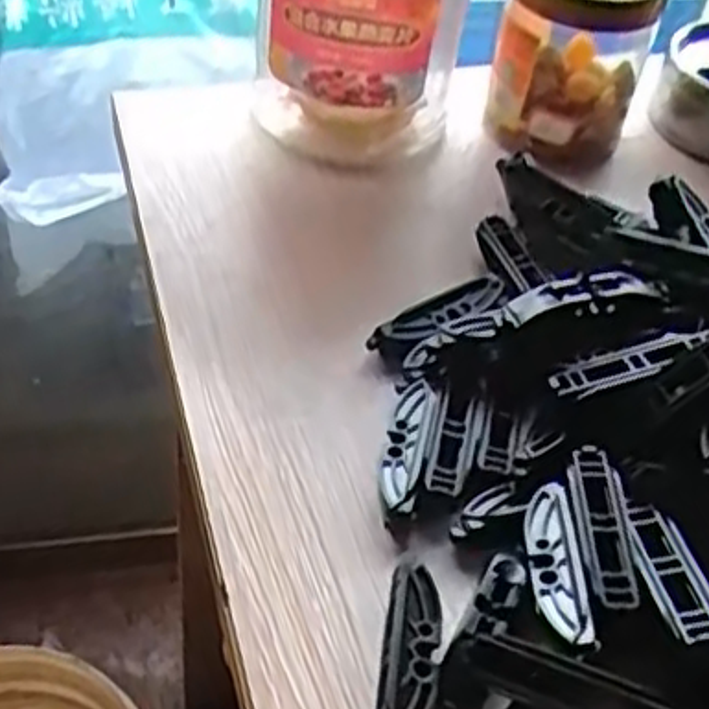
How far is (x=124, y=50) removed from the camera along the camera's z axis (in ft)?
3.69

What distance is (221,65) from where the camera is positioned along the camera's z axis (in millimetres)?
1163

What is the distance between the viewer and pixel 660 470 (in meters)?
0.41

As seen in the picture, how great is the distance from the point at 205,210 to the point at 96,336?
745mm

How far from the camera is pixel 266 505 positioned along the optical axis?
0.42 meters

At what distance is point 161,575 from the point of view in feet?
3.97

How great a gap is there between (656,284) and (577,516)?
13.7 cm

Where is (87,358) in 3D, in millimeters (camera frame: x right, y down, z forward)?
(-334, 5, 1269)

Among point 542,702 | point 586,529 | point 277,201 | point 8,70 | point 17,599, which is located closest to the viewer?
point 542,702

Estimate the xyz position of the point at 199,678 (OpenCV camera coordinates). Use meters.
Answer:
(-0.171, 0.358, 1.112)

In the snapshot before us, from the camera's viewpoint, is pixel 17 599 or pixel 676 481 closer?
pixel 676 481

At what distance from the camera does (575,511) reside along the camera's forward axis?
1.306 feet

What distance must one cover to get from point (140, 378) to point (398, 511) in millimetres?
976

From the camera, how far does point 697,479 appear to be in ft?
1.31

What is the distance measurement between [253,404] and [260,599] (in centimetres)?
10.3

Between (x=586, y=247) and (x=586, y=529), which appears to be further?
(x=586, y=247)

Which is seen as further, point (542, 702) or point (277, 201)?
point (277, 201)

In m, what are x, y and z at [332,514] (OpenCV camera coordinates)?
(-0.009, 0.067, 0.425)

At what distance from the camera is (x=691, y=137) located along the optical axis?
0.65m

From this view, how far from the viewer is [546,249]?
20.98 inches

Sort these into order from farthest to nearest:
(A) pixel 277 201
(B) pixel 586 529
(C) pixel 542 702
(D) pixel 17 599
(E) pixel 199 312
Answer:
(D) pixel 17 599 → (A) pixel 277 201 → (E) pixel 199 312 → (B) pixel 586 529 → (C) pixel 542 702

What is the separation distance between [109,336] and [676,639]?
1.00 metres

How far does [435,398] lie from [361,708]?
0.468 ft
